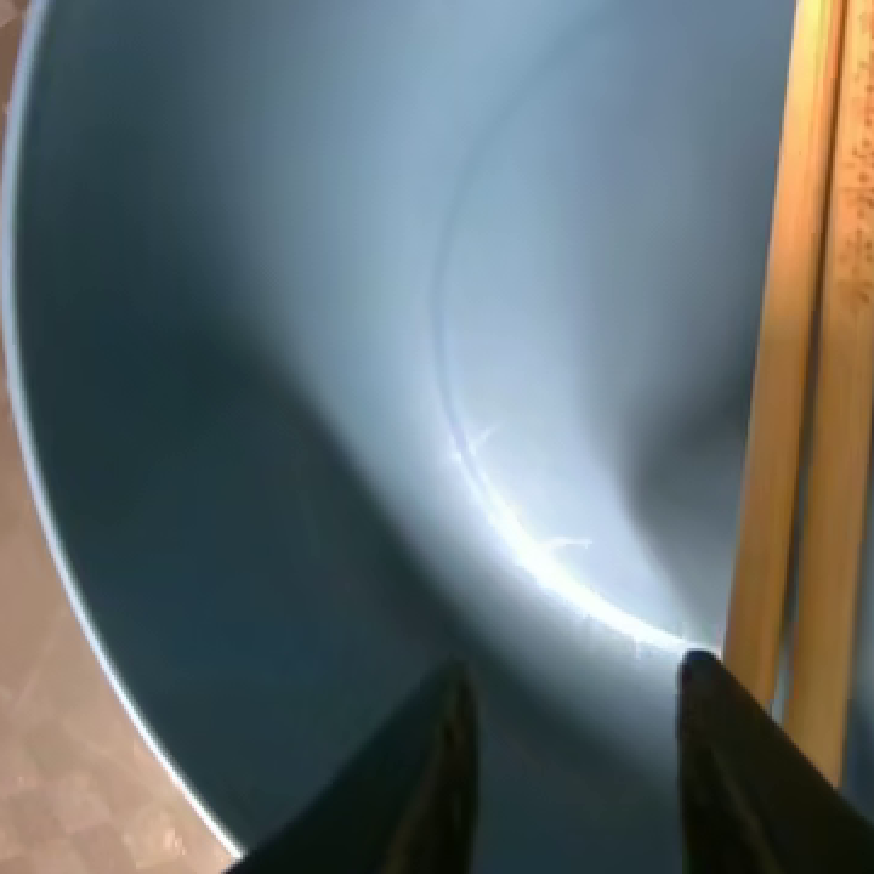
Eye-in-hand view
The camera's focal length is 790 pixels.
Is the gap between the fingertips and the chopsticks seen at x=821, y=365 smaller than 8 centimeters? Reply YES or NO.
YES
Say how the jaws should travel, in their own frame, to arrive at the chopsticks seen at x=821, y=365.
right by 3.7 centimeters; up by 3.3 centimeters; forward by 3.4 centimeters
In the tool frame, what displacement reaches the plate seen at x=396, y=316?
left by 2.8 centimeters; up by 3.3 centimeters; forward by 6.1 centimeters
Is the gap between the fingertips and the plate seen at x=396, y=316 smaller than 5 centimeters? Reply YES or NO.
NO
